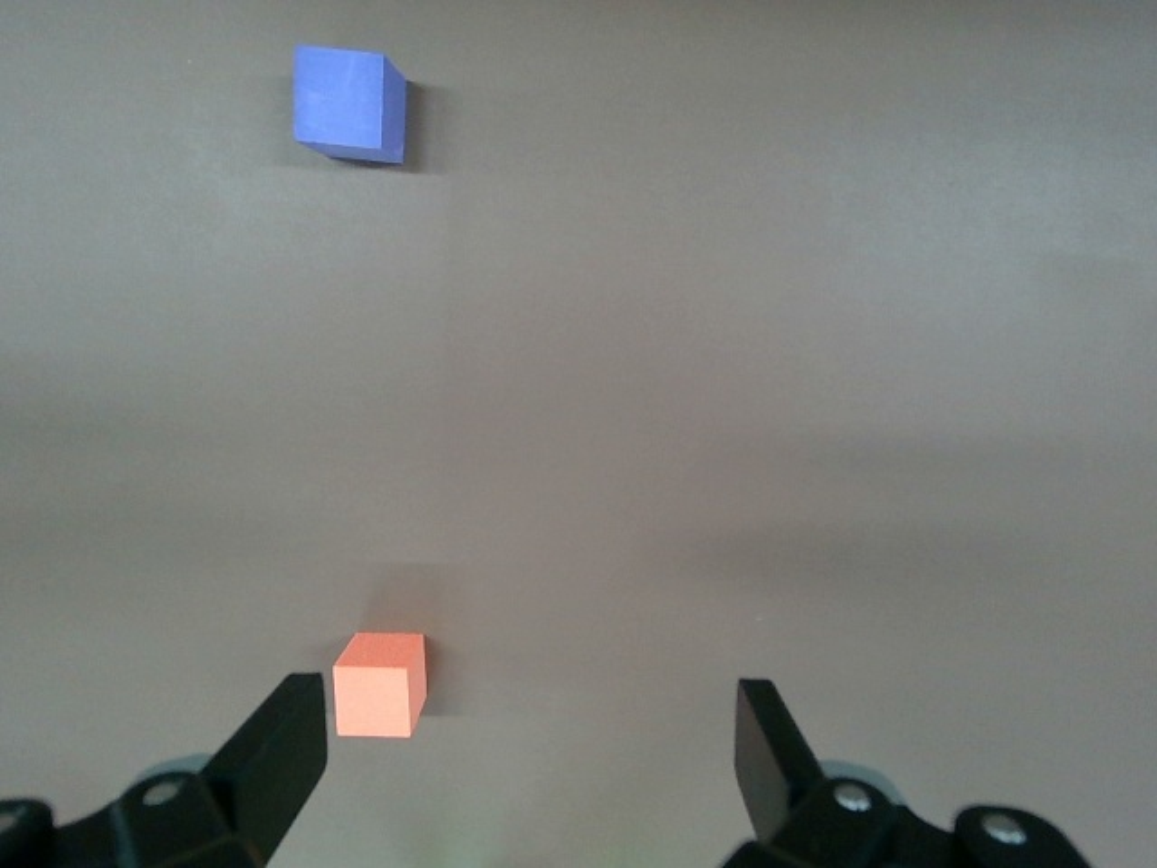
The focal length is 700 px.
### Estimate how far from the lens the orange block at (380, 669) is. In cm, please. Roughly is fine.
about 56 cm

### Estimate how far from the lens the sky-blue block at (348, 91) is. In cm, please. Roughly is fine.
about 46 cm

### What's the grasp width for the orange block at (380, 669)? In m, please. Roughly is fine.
about 0.07 m

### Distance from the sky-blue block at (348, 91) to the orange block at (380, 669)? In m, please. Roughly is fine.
about 0.43 m

